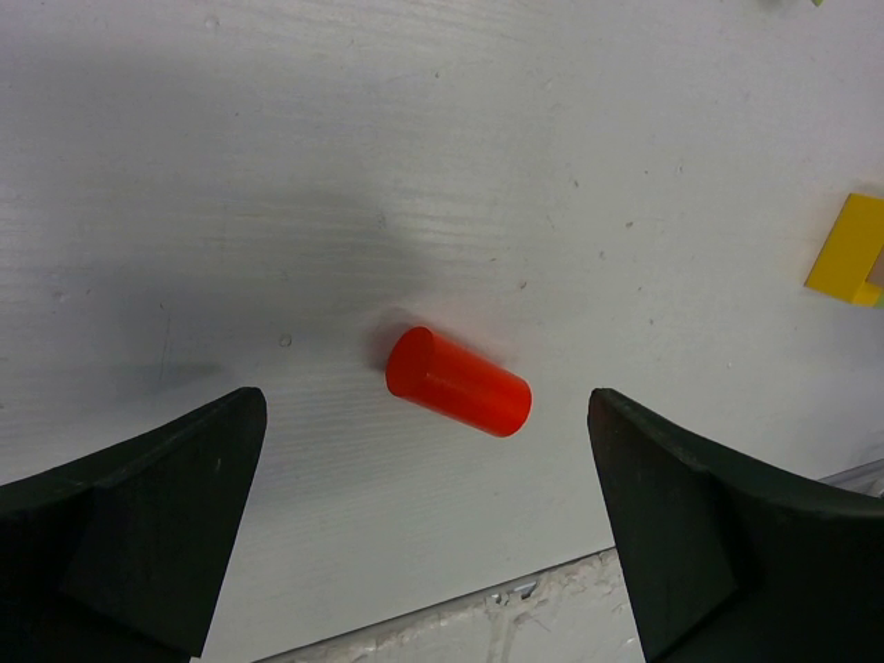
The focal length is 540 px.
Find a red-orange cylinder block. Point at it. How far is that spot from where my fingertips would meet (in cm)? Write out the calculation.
Where the fingertips would meet: pixel (421, 424), depth ≈ 14.8 cm
Red-orange cylinder block: pixel (434, 373), depth ≈ 16.9 cm
Forward = object depth - fingertip depth = 16.9 - 14.8 = 2.1 cm
Right of the fingertips ≈ 0.3 cm
Down from the fingertips ≈ -1.3 cm
Straight-line distance = √(forward² + right² + down²) = √(2.1² + 0.3² + (-1.3)²) = 2.5 cm
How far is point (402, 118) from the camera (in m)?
0.150
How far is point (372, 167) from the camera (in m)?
0.153
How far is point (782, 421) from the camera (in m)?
0.335
